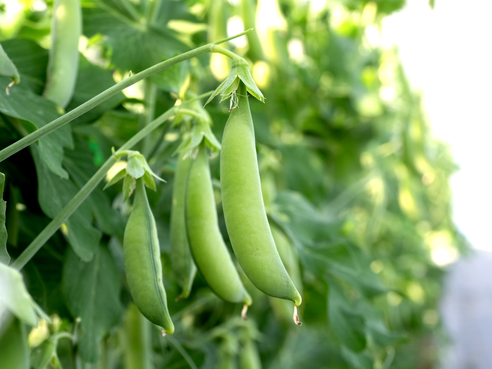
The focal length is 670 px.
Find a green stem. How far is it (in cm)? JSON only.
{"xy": [91, 187], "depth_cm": 24.0}
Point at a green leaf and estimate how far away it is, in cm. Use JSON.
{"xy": [92, 298], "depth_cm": 29.8}
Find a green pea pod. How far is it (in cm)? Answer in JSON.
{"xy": [250, 208], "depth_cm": 22.0}
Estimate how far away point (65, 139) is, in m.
0.27
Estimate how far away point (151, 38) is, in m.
0.35
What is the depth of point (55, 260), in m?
0.32
